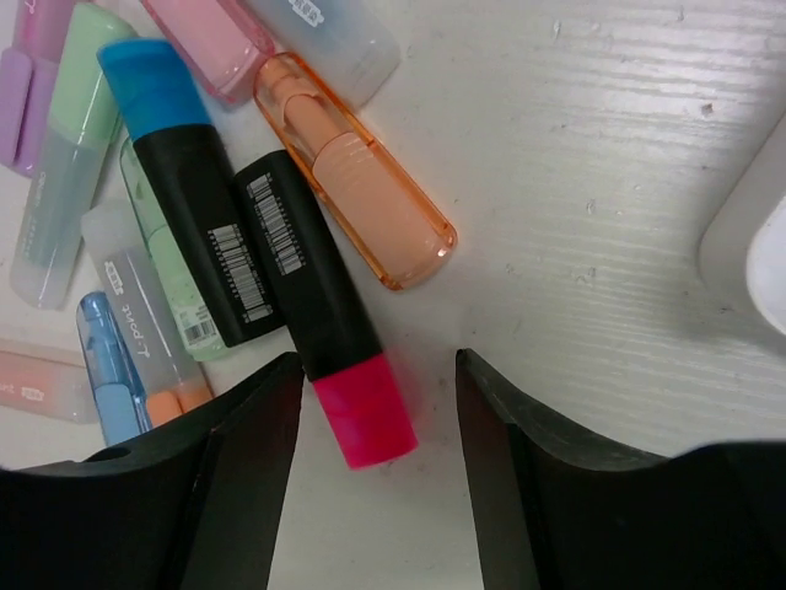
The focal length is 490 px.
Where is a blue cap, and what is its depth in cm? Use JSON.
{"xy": [151, 82], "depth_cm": 15.7}
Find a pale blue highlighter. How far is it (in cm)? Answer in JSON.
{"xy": [118, 392], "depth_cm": 18.7}
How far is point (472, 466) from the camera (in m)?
0.12
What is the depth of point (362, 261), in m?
0.16
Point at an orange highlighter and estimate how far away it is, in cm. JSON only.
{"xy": [388, 218], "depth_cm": 14.2}
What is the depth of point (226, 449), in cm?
8.3
